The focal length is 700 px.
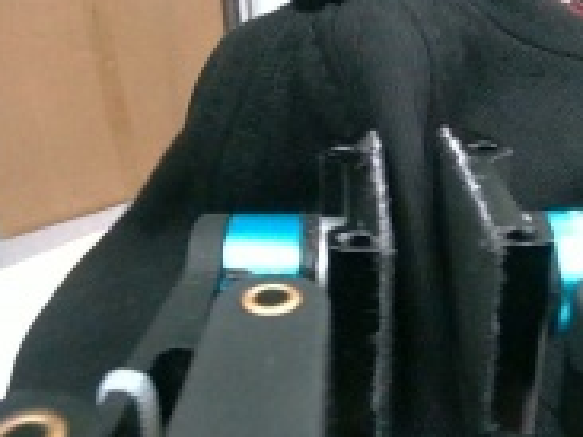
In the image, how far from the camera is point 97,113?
2084mm

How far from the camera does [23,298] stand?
0.563m

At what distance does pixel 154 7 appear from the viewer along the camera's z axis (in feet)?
6.636

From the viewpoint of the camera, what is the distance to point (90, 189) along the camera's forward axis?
7.180 feet

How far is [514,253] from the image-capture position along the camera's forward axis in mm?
79

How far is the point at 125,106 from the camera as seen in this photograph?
6.939ft

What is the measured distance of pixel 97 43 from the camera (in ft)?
6.538

